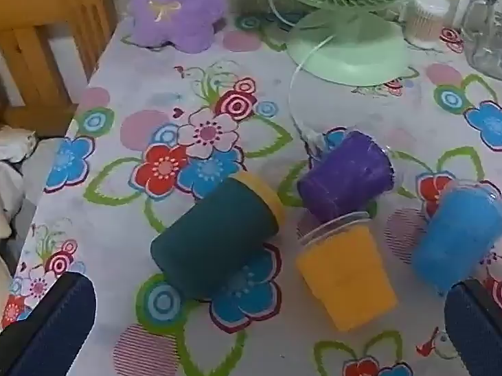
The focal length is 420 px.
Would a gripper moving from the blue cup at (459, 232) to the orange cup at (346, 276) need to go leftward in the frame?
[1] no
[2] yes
[2]
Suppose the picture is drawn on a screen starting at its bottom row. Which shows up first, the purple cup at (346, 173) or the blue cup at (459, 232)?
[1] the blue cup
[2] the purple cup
[1]
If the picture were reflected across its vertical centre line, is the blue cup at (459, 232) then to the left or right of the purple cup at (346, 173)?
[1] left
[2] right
[1]
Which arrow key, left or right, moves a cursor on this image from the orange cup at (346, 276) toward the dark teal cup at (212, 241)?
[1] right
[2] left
[2]
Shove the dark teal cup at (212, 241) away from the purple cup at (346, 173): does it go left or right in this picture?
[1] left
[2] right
[1]
